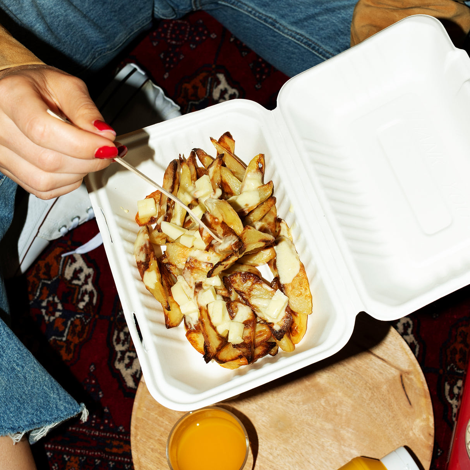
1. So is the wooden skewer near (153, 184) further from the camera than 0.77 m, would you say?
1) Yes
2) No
2) No
